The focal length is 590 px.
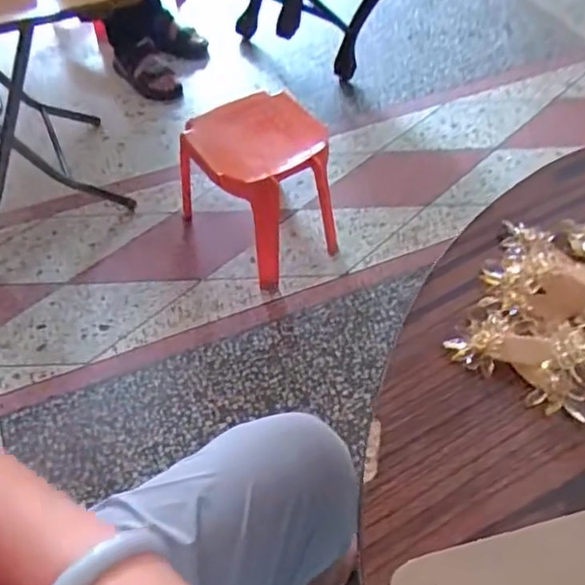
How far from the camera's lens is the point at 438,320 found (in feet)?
1.417

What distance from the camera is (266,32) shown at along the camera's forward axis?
6.530 ft

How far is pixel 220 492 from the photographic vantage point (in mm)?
520

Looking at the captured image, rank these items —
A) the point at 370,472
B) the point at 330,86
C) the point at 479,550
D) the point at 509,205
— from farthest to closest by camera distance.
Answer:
the point at 330,86 → the point at 509,205 → the point at 370,472 → the point at 479,550

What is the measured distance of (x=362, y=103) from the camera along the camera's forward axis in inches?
73.94

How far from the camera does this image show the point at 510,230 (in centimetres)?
48.8

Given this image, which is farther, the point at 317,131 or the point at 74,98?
the point at 74,98

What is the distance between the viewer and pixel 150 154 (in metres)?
1.705

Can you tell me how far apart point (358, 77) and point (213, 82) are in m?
0.466

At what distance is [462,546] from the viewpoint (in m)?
0.330

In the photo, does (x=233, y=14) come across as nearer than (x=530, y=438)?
No

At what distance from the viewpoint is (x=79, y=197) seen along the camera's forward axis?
1561mm

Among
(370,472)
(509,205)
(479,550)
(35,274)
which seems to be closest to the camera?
(479,550)

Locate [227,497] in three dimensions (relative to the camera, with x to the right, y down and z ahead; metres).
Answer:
(-0.059, 0.185, 0.518)

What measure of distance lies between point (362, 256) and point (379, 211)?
16.5 cm

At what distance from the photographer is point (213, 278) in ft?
4.691

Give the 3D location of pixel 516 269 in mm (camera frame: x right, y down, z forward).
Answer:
(164, -16, 446)

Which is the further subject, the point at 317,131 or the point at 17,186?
the point at 17,186

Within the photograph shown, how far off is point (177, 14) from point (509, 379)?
2.171 metres

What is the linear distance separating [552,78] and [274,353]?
1.244 meters

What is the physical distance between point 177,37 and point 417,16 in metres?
0.800

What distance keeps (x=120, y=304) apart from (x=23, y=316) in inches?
8.84

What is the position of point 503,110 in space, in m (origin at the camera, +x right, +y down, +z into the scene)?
(0.590, -0.507, 1.738)
